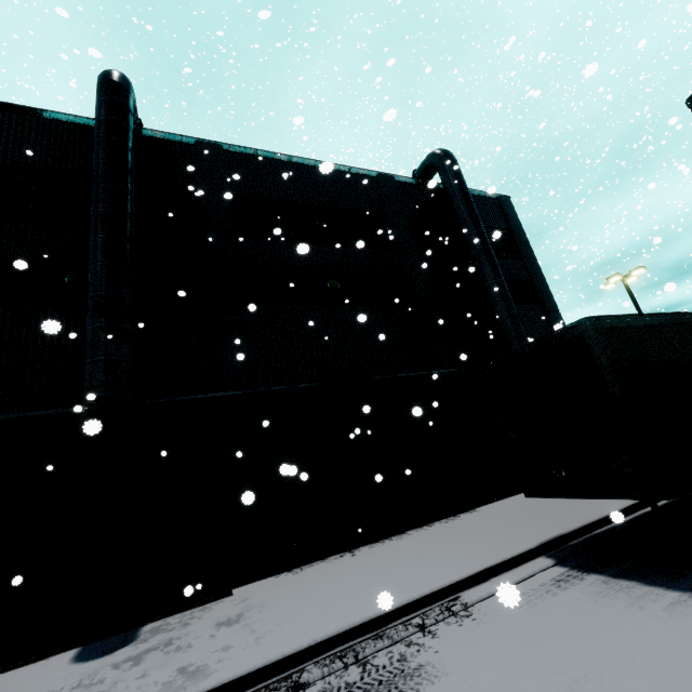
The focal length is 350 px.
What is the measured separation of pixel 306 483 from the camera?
33.6 feet

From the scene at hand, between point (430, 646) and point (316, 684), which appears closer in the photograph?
point (316, 684)

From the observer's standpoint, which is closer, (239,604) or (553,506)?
(239,604)

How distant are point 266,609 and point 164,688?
2278mm

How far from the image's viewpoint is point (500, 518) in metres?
9.76

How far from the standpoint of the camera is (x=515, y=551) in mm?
6773

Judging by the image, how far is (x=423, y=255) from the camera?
15.9 m

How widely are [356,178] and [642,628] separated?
16.6 metres

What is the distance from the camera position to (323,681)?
14.6 feet

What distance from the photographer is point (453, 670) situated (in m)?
4.12

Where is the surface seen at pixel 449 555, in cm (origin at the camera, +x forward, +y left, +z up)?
(751, -224, -454)

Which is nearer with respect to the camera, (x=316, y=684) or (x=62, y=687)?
(x=316, y=684)

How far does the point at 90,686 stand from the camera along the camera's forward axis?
511cm

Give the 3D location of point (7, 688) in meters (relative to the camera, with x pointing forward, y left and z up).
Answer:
(5.65, 5.53, -5.59)

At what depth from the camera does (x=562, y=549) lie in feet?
22.9

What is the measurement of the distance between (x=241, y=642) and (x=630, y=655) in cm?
520

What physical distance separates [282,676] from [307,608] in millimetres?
1663

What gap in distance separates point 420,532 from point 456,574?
13.5 ft

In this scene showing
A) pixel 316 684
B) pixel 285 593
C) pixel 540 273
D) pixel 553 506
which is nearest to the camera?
pixel 316 684

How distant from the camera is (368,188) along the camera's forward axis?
16.2 metres

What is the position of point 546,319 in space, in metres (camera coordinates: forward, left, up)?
(17.59, -10.20, 1.35)

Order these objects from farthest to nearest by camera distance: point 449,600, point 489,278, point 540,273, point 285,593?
point 540,273 → point 489,278 → point 285,593 → point 449,600

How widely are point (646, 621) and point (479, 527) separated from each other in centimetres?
525
